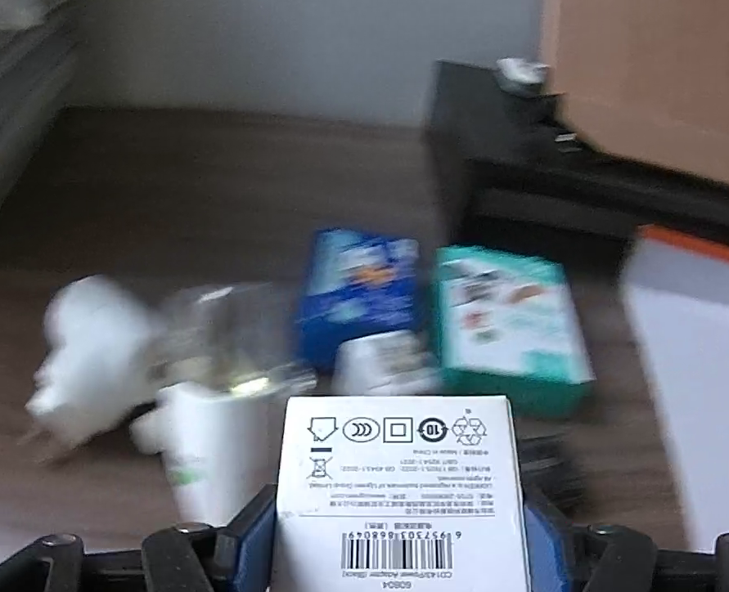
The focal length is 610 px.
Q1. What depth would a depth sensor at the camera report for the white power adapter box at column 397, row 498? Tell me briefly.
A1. 13.3 cm from the camera.

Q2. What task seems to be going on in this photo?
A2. Picking up or moving a small box

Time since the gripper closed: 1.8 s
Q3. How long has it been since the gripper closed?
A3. It has been 1.8 seconds since the gripper closed.

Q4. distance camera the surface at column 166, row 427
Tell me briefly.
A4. About 24.7 cm from the camera.

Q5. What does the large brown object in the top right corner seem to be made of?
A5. It seems to be made of cardboard.

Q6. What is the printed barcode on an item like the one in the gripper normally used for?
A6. It is normally scanned to identify the product, such as at a checkout or in a stockroom.

